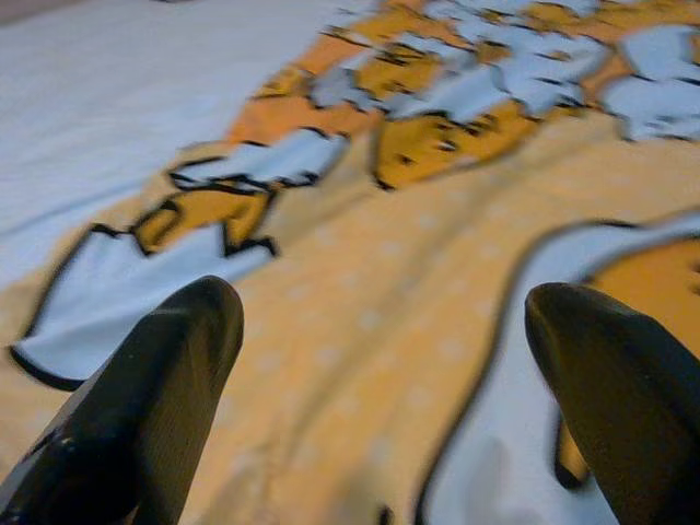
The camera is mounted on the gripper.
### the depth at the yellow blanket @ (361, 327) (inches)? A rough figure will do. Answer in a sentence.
The yellow blanket @ (361, 327) sits 8 inches from the camera.

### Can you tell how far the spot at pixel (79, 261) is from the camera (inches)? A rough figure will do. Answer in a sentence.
The distance from the camera to the spot at pixel (79, 261) is 10 inches.

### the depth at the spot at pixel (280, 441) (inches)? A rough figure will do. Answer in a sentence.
The photo places the spot at pixel (280, 441) at a depth of 7 inches.

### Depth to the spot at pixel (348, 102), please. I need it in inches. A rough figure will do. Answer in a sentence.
From the lens, the spot at pixel (348, 102) is about 16 inches away.

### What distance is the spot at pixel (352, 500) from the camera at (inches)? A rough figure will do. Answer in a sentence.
Seen from the camera, the spot at pixel (352, 500) lies at a depth of 6 inches.

